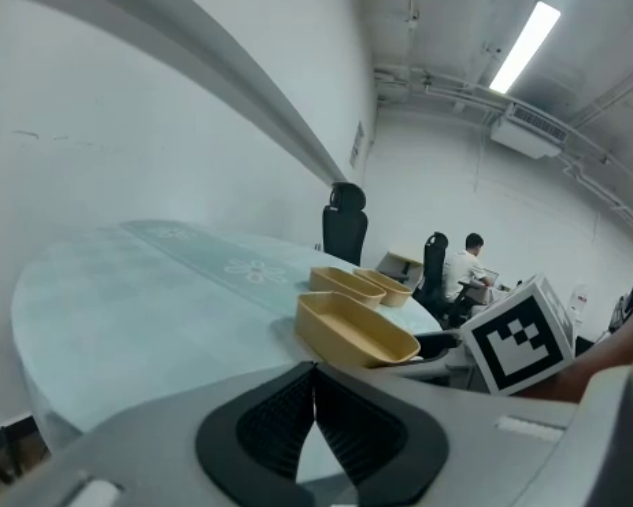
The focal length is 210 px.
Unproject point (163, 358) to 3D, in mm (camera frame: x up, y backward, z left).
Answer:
(-102, -161, 150)

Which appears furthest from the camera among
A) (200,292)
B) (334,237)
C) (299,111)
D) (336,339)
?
(334,237)

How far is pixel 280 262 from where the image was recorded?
2.055ft

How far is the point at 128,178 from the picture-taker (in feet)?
1.774

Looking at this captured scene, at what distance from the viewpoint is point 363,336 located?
0.313 metres

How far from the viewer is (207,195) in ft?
2.998

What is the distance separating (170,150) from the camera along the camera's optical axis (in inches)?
25.88

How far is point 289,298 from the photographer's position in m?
0.394

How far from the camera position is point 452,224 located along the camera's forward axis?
2.874m

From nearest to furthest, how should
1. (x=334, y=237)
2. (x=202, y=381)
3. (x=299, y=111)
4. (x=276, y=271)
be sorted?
(x=202, y=381)
(x=276, y=271)
(x=299, y=111)
(x=334, y=237)

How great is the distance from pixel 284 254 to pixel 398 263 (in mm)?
2774

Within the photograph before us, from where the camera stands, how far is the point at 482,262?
274.1 cm

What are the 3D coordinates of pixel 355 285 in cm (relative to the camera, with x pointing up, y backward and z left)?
(-8.1, -51.2, -9.9)

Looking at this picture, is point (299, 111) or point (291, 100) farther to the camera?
point (299, 111)

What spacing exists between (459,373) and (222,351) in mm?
233

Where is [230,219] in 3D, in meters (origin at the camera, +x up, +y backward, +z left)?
(0.195, -1.125, 0.488)

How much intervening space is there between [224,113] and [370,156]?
9.541 feet

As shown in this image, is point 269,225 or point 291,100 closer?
point 291,100

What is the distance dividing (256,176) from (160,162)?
0.635m

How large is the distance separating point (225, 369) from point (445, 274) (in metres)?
2.435

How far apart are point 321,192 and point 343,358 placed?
231.0 cm

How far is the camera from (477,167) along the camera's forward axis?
2.702 m

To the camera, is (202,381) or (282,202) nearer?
(202,381)
